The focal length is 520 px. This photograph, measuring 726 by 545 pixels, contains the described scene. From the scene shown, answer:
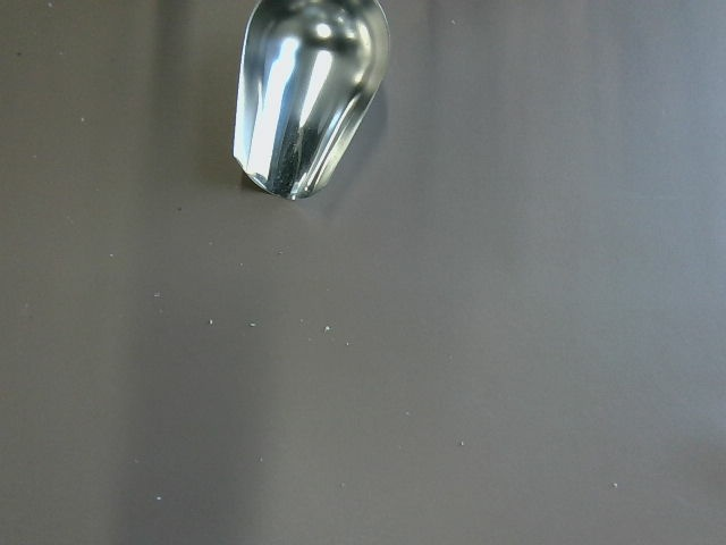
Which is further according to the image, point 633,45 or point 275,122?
point 633,45

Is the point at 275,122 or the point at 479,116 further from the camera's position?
the point at 479,116

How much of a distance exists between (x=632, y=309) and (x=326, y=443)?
0.24 meters

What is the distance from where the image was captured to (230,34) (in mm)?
389

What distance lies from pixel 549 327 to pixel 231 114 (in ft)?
0.91

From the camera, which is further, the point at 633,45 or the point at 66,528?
the point at 633,45

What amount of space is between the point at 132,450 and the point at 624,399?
1.124 feet

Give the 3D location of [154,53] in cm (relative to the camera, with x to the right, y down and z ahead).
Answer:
(-15.5, -16.0, 38.7)

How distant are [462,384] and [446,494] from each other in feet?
0.25

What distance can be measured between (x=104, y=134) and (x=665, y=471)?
0.46m

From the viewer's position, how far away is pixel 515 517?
0.36 metres

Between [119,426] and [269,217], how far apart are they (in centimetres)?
17.7

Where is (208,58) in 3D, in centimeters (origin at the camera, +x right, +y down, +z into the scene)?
(-11.5, -15.7, 38.7)

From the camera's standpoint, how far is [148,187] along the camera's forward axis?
0.38m

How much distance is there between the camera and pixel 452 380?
0.37m

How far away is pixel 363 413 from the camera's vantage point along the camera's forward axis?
36.3 centimetres

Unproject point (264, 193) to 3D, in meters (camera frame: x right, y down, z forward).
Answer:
(-0.072, -0.056, 0.378)

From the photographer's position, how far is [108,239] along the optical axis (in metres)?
0.37

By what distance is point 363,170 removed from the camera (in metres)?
0.38

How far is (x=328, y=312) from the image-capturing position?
370 mm

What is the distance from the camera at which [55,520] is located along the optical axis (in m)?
0.35
